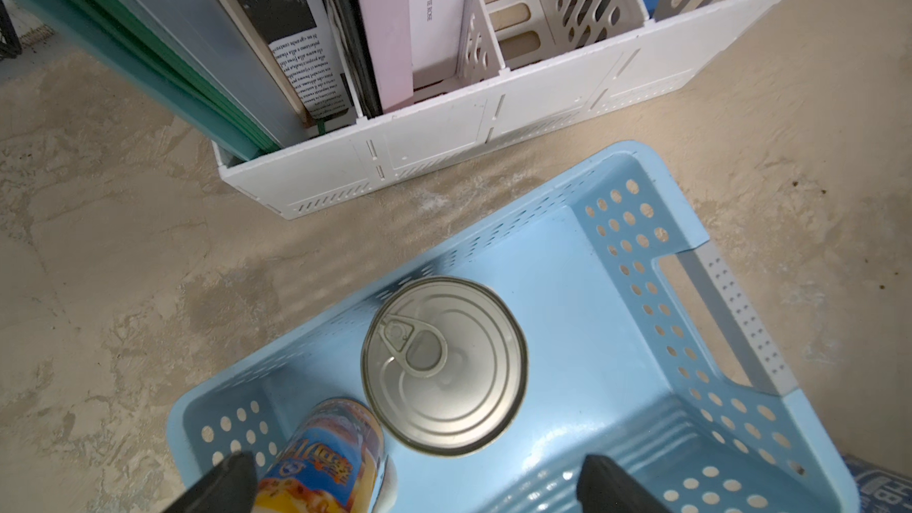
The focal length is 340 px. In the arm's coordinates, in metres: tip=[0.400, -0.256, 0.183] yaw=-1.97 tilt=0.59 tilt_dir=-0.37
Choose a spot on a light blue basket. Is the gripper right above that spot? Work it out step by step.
Light blue basket: pixel (733, 324)
Where the gripper would land: (425, 419)
Gap right in the picture ≈ 0.158 m
Gap up in the picture ≈ 0.037 m
Picture right, in the arm's axes = (cos(yaw), sin(yaw)) = (cos(-1.97), sin(-1.97)) = (-0.389, -0.921)
Picture up, in the arm's axes = (-sin(yaw), cos(yaw)) = (0.921, -0.389)
Move = gap right · picture right + gap up · picture up = 0.158 · (-0.389, -0.921) + 0.037 · (0.921, -0.389) = (-0.027, -0.160) m
Target = tip + move = (0.400, -0.256) + (-0.027, -0.160) = (0.373, -0.416) m
Distance to move = √((-0.027)² + (-0.160)²) = 0.162 m
Lined up (within 0.02 m)? 0.162 ≥ 0.02, so no
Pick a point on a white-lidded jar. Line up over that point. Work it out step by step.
White-lidded jar: pixel (328, 457)
Where the gripper would land: (425, 419)
Gap right in the picture ≈ -0.048 m
Gap up in the picture ≈ -0.023 m
Picture right, in the arm's axes = (cos(yaw), sin(yaw)) = (cos(-1.97), sin(-1.97)) = (-0.389, -0.921)
Picture up, in the arm's axes = (-sin(yaw), cos(yaw)) = (0.921, -0.389)
Move = gap right · picture right + gap up · picture up = -0.048 · (-0.389, -0.921) + (-0.023) · (0.921, -0.389) = (-0.003, 0.053) m
Target = tip + move = (0.400, -0.256) + (-0.003, 0.053) = (0.397, -0.203) m
Distance to move = √((-0.003)² + 0.053²) = 0.053 m
Lined up already (within 0.02 m)? 0.053 ≥ 0.02, so no
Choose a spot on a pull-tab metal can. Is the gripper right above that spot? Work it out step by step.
Pull-tab metal can: pixel (442, 363)
Where the gripper would land: (425, 419)
Gap right in the picture ≈ 0.008 m
Gap up in the picture ≈ 0.023 m
Picture right, in the arm's axes = (cos(yaw), sin(yaw)) = (cos(-1.97), sin(-1.97)) = (-0.389, -0.921)
Picture up, in the arm's axes = (-sin(yaw), cos(yaw)) = (0.921, -0.389)
Move = gap right · picture right + gap up · picture up = 0.008 · (-0.389, -0.921) + 0.023 · (0.921, -0.389) = (0.018, -0.016) m
Target = tip + move = (0.400, -0.256) + (0.018, -0.016) = (0.418, -0.272) m
Distance to move = √(0.018² + (-0.016)²) = 0.024 m
Lined up (within 0.02 m)? 0.024 ≥ 0.02, so no
